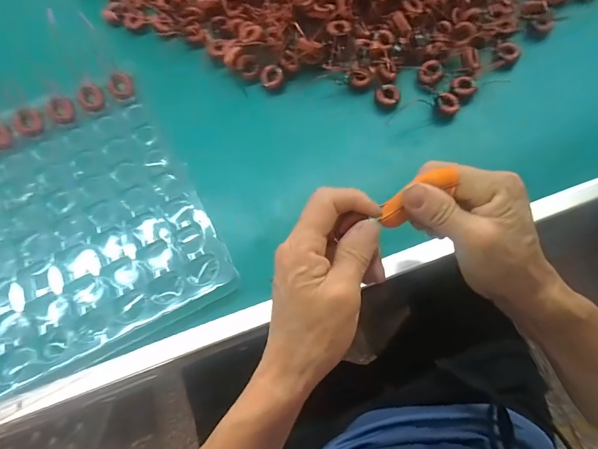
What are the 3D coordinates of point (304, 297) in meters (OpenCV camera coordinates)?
(0.003, 0.043, 0.216)

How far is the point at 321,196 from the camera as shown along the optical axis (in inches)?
9.18

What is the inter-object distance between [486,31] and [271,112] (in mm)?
256

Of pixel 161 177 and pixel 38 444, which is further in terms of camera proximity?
pixel 38 444

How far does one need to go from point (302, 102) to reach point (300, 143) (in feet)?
0.153

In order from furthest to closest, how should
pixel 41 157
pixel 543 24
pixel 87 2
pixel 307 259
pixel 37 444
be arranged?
pixel 37 444
pixel 87 2
pixel 543 24
pixel 41 157
pixel 307 259

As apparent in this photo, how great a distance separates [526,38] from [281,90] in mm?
315

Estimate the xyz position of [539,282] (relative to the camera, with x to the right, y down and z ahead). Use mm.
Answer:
(157, 38, 240)

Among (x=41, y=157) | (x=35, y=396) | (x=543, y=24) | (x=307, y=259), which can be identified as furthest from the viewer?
(x=543, y=24)

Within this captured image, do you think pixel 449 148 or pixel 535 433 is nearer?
pixel 449 148

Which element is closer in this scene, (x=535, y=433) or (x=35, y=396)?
(x=35, y=396)

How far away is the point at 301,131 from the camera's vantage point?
412mm

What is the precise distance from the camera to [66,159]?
0.389 metres

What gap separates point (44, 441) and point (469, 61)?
883 mm

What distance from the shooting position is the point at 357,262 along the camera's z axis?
23.0cm

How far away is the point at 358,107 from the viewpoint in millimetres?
405

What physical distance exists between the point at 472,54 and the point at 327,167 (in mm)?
201

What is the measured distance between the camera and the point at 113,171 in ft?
1.238

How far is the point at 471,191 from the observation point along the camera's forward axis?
24.2 centimetres

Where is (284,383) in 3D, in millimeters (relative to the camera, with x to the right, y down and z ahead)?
(-9, 96, 223)

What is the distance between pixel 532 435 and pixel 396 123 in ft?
1.205

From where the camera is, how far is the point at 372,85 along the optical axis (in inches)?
15.89

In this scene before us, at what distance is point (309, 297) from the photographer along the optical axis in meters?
0.215
